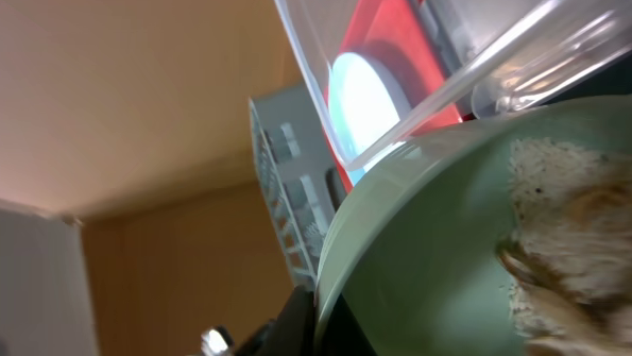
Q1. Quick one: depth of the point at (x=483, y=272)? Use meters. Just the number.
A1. 0.15

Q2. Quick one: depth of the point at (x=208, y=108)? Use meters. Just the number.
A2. 0.76

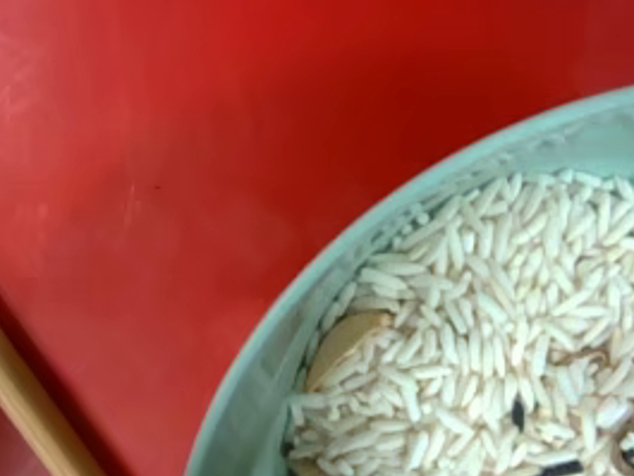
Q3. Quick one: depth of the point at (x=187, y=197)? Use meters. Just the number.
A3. 0.13

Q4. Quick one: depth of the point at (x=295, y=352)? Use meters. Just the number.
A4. 0.12

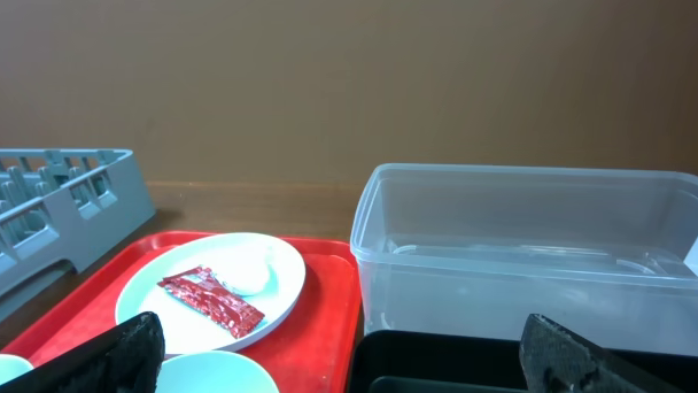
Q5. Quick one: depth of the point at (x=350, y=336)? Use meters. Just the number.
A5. 0.32

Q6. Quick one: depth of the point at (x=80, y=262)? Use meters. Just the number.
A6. 0.44

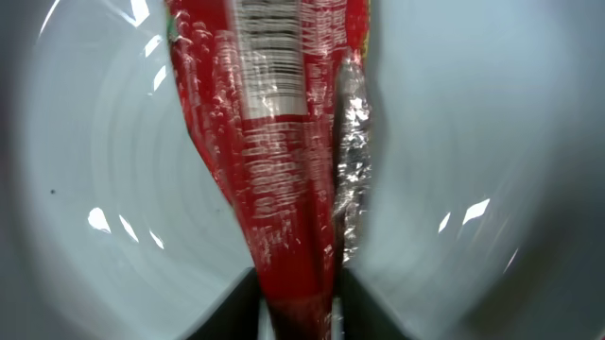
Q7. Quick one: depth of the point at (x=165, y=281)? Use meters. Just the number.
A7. 0.10

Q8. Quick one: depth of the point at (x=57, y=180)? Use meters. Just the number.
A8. 0.09

